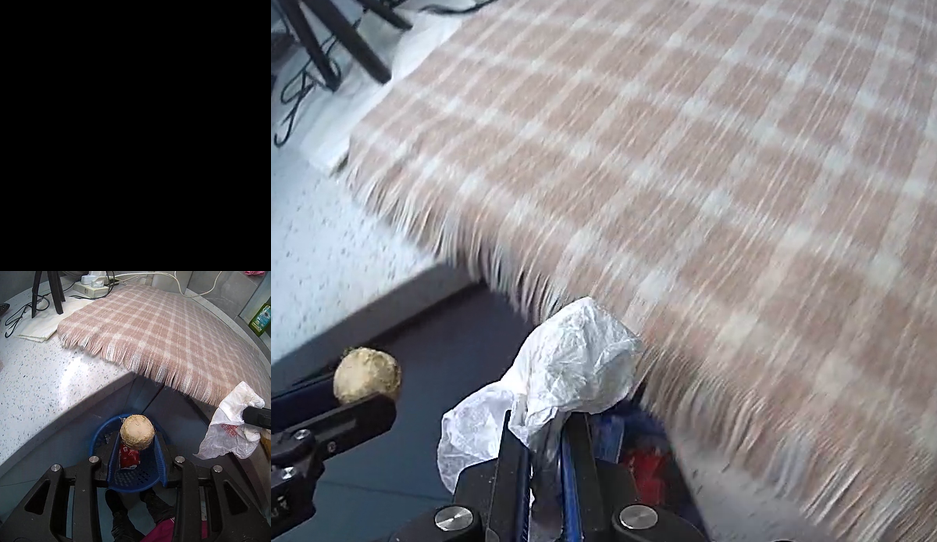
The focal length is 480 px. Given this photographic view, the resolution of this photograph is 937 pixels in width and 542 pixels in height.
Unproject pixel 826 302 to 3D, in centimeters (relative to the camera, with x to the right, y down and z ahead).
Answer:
(7.9, 1.0, 15.8)

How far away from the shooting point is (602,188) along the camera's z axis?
22.6cm

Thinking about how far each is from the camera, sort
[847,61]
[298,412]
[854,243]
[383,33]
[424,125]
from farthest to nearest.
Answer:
[383,33] → [424,125] → [847,61] → [298,412] → [854,243]

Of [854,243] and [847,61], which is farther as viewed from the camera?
[847,61]

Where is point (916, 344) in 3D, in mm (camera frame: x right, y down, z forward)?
(109, 23, 140)

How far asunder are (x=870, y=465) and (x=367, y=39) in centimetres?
53.6

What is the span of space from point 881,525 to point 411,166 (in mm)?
296

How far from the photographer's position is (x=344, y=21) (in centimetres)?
32.0

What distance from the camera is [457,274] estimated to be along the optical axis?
265mm

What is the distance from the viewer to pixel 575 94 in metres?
0.266

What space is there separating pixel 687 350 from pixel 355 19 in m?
0.535

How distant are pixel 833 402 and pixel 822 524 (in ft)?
0.126

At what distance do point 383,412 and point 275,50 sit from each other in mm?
619

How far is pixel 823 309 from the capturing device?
0.157m

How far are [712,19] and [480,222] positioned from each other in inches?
7.50

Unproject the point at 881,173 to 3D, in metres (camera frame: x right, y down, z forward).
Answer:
(0.122, -0.043, 0.183)

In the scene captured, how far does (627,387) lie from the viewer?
0.135 metres

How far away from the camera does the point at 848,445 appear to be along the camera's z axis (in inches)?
5.01

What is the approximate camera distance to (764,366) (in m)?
0.152

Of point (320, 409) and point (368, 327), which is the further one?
point (368, 327)

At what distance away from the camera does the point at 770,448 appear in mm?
141

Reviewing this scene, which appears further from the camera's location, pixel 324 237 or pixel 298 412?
pixel 324 237

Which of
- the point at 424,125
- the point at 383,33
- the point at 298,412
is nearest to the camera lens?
the point at 298,412
